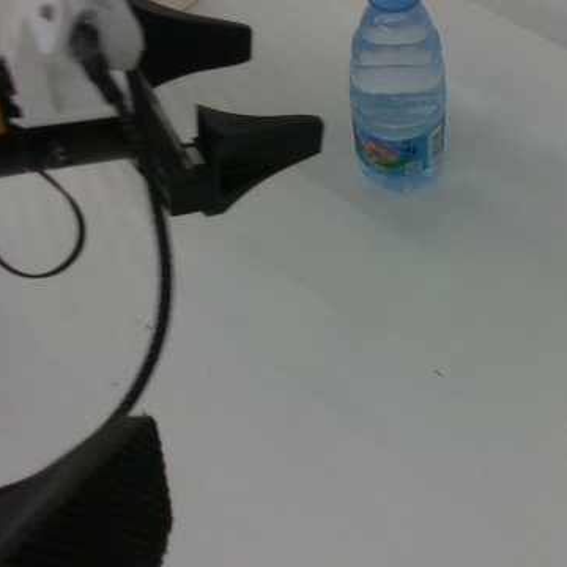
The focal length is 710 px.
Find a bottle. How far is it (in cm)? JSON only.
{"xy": [397, 70], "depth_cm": 44.9}
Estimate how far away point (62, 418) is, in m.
0.451
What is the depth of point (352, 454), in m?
0.436
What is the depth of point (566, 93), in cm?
60.0
